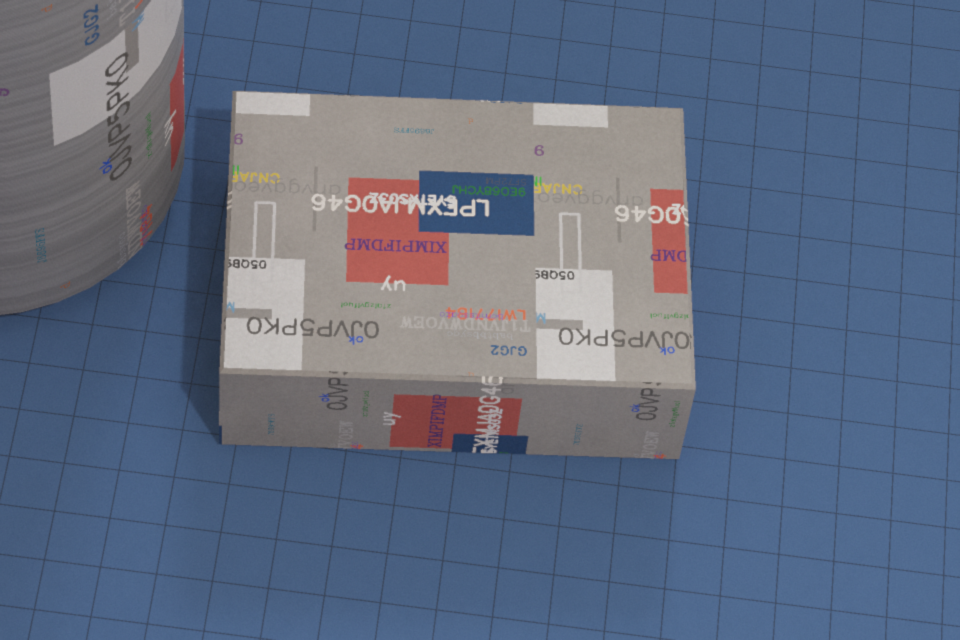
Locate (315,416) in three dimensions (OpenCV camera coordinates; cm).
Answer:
(-3.1, 1.8, 61.7)

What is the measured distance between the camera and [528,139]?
636 mm

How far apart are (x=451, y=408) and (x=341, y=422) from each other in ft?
0.070

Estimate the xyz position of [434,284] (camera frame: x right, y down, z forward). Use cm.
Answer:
(-0.9, -0.7, 61.7)

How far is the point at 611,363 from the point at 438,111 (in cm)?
6.5

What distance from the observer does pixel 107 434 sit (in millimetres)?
626

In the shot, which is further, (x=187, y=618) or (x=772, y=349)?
(x=772, y=349)

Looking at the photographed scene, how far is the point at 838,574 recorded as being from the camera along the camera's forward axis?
24.41 inches

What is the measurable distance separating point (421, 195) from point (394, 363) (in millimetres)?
38

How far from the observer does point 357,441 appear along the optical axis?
62.4 cm

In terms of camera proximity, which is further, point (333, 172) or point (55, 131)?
point (333, 172)

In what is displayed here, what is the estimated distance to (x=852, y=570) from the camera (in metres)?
0.621

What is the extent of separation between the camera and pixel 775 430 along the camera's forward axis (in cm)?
63.6

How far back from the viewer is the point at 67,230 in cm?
61.6

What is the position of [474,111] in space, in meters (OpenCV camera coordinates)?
(-0.001, -0.040, 0.639)

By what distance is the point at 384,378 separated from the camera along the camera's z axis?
0.605 metres

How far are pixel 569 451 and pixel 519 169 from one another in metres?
0.055

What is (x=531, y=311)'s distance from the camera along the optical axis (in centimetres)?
61.5

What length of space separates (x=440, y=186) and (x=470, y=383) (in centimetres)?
4.3

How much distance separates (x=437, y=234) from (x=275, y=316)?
3.6 centimetres
